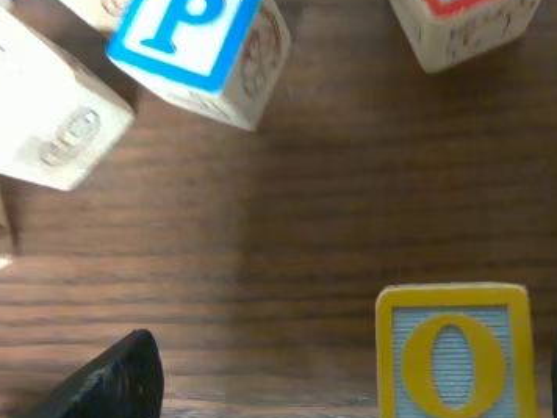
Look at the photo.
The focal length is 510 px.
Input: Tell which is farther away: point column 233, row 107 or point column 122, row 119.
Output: Point column 122, row 119
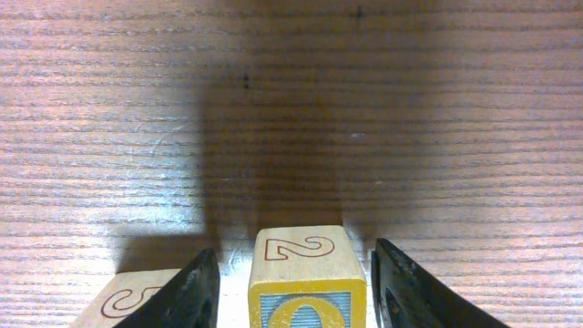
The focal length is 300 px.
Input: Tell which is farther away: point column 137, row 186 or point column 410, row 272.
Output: Point column 137, row 186
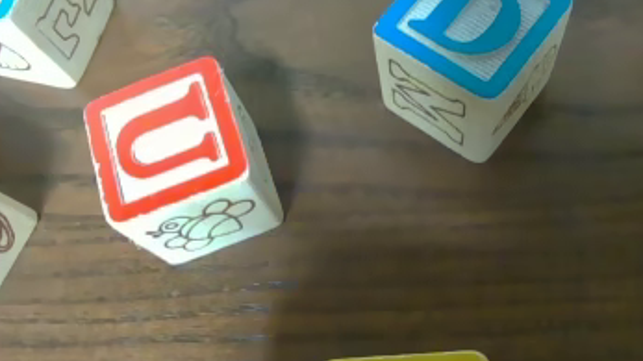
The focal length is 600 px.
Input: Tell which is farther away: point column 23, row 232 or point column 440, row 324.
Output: Point column 23, row 232
